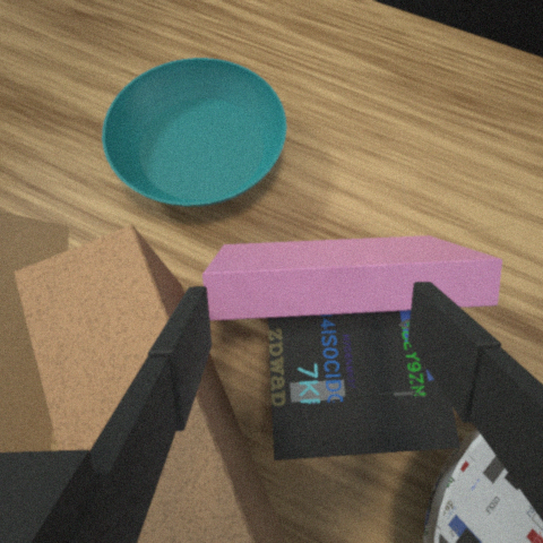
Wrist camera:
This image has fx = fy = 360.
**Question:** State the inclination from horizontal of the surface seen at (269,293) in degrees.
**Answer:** 34

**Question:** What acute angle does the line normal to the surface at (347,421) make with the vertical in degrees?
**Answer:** 0

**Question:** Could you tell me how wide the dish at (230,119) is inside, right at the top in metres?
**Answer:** 0.111

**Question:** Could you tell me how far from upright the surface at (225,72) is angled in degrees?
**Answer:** 29

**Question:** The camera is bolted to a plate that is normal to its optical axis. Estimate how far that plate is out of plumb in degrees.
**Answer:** 70

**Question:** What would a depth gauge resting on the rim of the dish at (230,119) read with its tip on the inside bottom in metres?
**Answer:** 0.020

